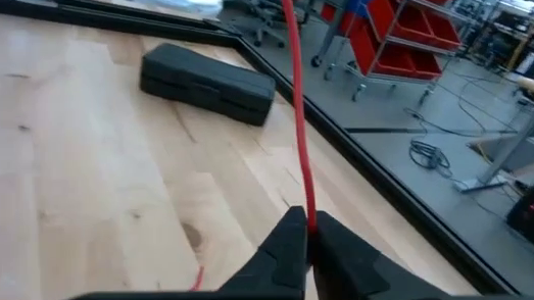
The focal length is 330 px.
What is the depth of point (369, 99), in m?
3.059
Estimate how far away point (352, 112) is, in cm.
266.7
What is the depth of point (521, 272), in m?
1.659
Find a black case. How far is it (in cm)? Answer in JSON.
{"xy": [185, 77], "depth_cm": 37.4}
